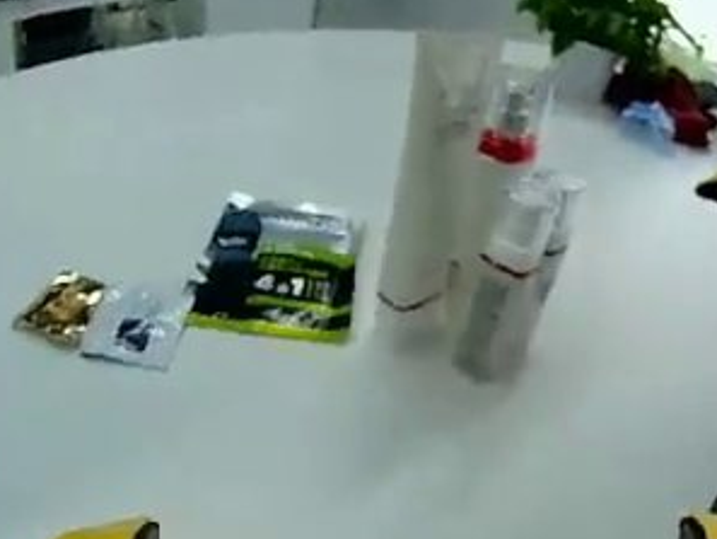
**If the small white bottle near (503, 298) rolls and bumps the gold packet near (61, 310), does the gold packet near (61, 310) get pushed right or left as the camera sees it?**
left

**If you cut the photo vertically between the gold packet near (61, 310) and the potted plant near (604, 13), would the potted plant be on the right-hand piece?**
yes

**Which direction, right or left, would you tug the potted plant to get it nearer the middle of the image?**
left

**Would `dist(the potted plant) > dist(the small white bottle near (503, 298))` evaluate to true, with dist measured from the camera?**
yes

